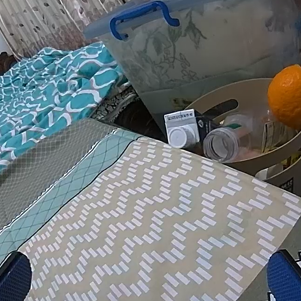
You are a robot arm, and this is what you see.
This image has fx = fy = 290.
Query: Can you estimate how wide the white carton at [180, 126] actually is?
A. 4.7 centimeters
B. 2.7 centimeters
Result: A
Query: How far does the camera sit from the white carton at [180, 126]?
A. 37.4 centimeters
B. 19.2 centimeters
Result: A
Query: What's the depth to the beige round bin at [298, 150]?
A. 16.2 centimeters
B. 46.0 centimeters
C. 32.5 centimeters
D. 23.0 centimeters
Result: C
